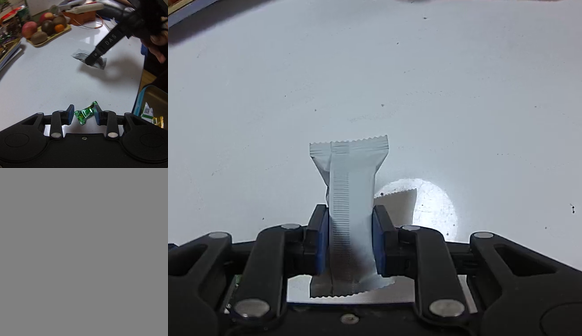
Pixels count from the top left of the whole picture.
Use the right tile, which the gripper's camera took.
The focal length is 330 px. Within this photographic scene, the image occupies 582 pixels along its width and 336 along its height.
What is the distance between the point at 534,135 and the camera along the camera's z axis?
21.0 cm

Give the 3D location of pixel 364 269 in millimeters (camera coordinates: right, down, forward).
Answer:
(-4, 43, 138)

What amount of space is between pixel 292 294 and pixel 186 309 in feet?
0.538

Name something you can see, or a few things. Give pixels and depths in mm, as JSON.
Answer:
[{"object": "table", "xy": [433, 89], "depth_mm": 242}, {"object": "white snack bar", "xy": [349, 196], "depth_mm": 146}]

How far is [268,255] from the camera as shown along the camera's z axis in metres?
0.080

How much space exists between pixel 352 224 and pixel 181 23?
423mm

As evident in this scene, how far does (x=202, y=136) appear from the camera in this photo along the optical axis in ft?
0.955

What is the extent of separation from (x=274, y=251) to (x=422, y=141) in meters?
0.165

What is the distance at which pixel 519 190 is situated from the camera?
20.2 cm

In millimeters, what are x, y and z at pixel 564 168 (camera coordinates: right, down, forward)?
(127, 3, 198)

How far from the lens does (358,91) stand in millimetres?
260

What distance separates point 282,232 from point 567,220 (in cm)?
17.6

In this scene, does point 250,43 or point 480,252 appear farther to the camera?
point 250,43

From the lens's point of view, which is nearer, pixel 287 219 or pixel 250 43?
pixel 287 219

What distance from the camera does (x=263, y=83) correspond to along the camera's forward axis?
0.292m

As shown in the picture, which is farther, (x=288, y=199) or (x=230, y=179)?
(x=230, y=179)

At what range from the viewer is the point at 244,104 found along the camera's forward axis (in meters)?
0.289

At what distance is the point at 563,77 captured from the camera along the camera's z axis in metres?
0.216
